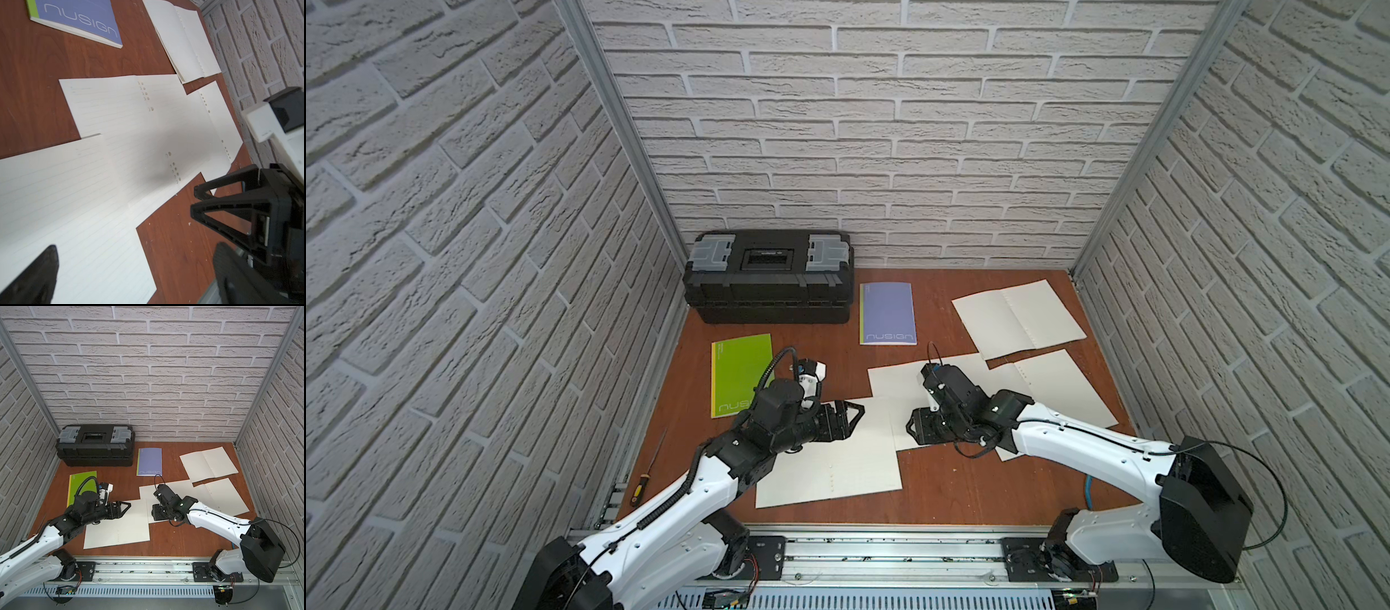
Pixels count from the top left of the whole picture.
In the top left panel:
From the fingertips, the distance to the page near [65, 197] comes to 13.2cm.
